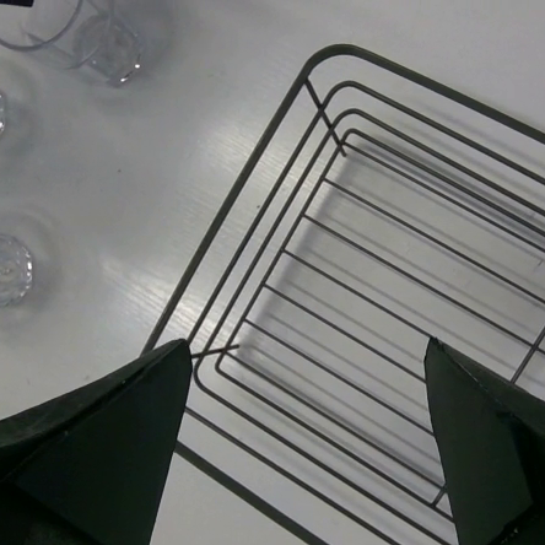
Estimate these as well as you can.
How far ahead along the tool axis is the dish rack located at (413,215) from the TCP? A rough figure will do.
Approx. 198 millimetres
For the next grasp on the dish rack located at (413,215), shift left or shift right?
Right
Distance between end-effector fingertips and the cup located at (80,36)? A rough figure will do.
Approx. 362 millimetres
